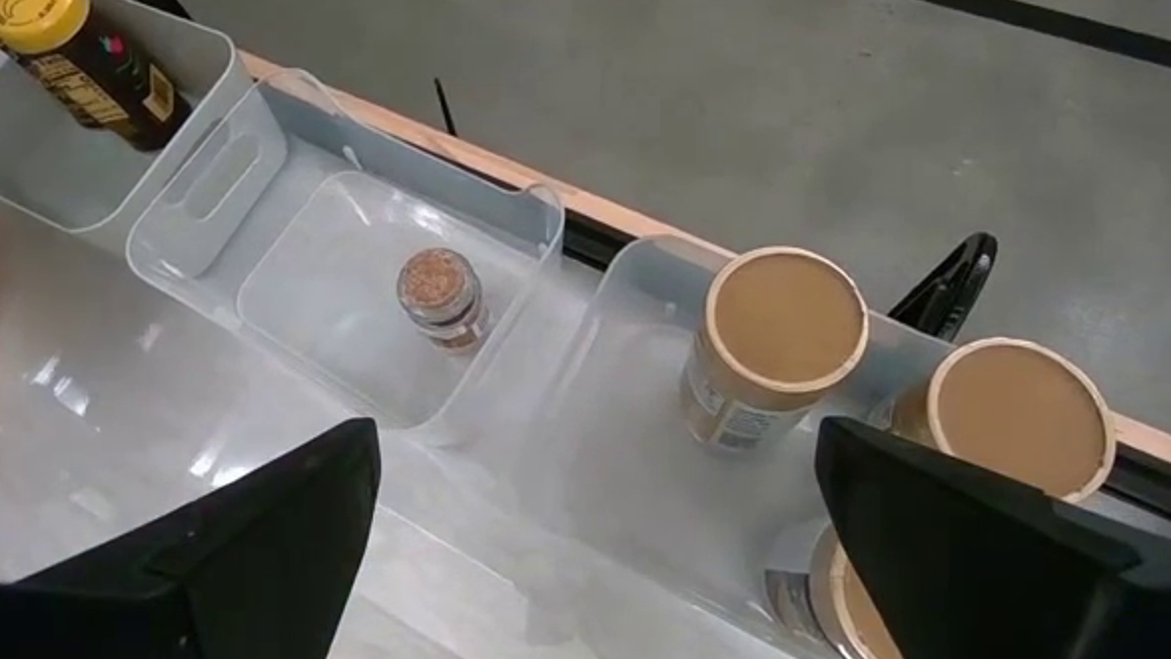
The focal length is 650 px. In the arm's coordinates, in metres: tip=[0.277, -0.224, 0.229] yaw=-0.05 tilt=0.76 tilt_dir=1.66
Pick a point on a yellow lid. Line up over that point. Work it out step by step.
Yellow lid: pixel (38, 10)
Going straight down, the gripper lands at: (624, 552)
Error right in the image ~ -0.308 m
Error up in the image ~ 0.275 m
Image right, in the arm's axes = (cos(yaw), sin(yaw)) = (cos(-0.05), sin(-0.05)) = (0.999, -0.050)
Image up, in the arm's axes = (-sin(yaw), cos(yaw)) = (0.050, 0.999)
Move = error right * image right + error up * image up = -0.308 * (0.999, -0.050) + 0.275 * (0.050, 0.999) = (-0.294, 0.290) m
New position = tip + move = (0.277, -0.224) + (-0.294, 0.290) = (-0.017, 0.066) m
Length of the move = sqrt((-0.294)**2 + 0.290**2) = 0.413 m
Lined up already (within 0.02 m)? 0.413 >= 0.02, so no
